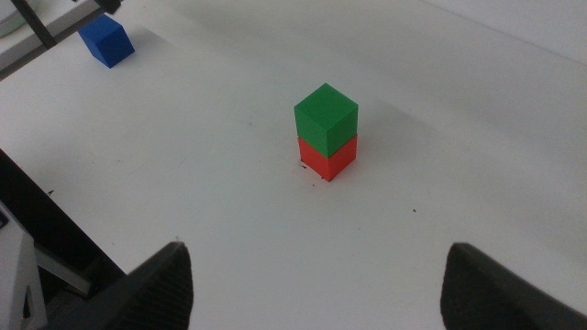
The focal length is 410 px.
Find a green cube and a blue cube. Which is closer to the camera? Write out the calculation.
Green cube: pixel (326, 111), depth: about 43.6 cm
Blue cube: pixel (105, 37), depth: about 62.2 cm
Compare the depths: 43.6 < 62.2
Closer to the camera: green cube
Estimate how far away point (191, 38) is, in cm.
66.7
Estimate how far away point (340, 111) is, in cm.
43.4
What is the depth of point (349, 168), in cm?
51.3
